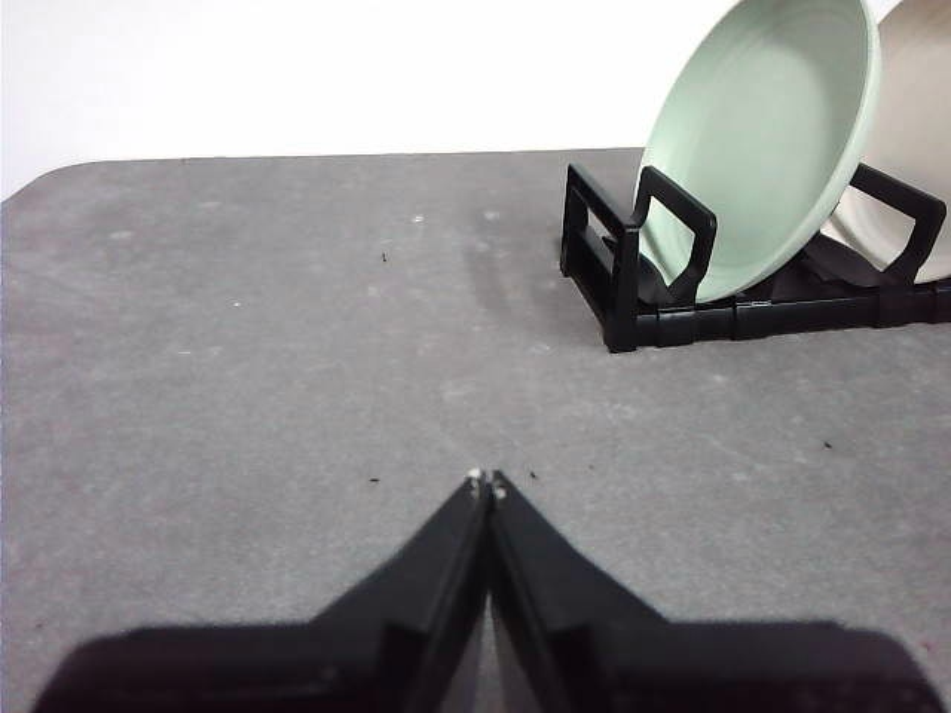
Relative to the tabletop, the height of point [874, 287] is 20 millimeters.
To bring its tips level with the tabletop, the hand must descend 117 millimeters.
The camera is 212 millimeters above the tabletop.
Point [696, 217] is 70 millimeters above the tabletop.
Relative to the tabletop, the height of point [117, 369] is 0 millimeters.
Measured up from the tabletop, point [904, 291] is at 22 millimeters.
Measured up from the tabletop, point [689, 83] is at 118 millimeters.
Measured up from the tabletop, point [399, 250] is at 0 millimeters.
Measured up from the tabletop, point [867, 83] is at 148 millimeters.
